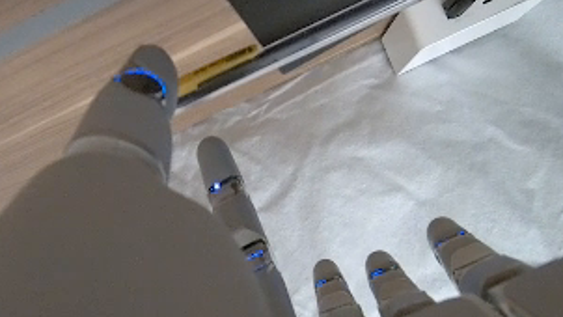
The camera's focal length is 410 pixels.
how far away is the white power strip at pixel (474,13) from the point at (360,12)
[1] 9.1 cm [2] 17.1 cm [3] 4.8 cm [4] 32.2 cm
4
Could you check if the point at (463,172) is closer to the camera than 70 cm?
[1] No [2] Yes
2
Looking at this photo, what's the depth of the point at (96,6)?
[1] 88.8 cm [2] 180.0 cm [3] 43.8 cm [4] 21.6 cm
4
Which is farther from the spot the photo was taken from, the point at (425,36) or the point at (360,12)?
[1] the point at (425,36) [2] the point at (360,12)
1
